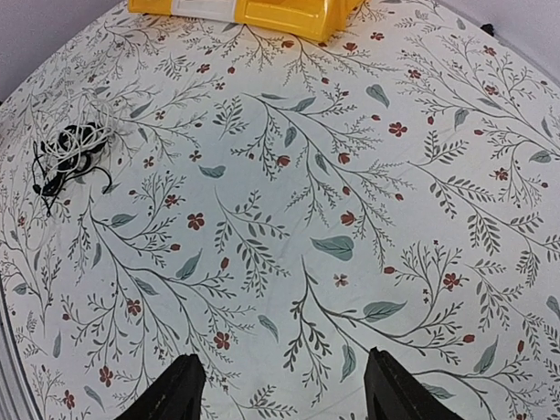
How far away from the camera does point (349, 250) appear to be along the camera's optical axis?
23.4cm

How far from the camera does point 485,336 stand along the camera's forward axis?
0.618 ft

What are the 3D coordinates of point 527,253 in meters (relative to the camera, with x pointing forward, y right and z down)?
(0.203, 0.208, 0.037)

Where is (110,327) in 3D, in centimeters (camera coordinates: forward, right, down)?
(24.1, -15.5, 10.7)

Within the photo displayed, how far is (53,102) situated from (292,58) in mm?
393

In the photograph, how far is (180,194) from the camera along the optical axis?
27.9cm

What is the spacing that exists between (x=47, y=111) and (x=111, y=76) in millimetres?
136

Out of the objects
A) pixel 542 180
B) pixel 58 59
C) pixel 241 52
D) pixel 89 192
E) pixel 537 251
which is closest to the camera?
pixel 537 251

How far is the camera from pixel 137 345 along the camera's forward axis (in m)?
0.231

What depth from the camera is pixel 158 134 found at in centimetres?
31.4

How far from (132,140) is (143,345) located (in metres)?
0.220

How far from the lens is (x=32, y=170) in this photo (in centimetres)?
34.3

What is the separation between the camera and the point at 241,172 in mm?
276

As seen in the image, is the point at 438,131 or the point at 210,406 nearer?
the point at 210,406

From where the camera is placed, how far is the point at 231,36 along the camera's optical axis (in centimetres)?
36.0

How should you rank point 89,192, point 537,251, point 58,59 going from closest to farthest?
point 537,251 < point 89,192 < point 58,59

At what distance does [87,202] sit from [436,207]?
0.347 m

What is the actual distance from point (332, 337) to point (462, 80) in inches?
11.37

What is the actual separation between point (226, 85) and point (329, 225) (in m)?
0.197

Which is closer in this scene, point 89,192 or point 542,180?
point 542,180

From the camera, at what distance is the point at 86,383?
0.223 m

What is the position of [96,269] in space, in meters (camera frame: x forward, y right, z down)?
(0.266, -0.180, 0.059)

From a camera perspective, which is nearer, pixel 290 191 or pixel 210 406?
pixel 210 406
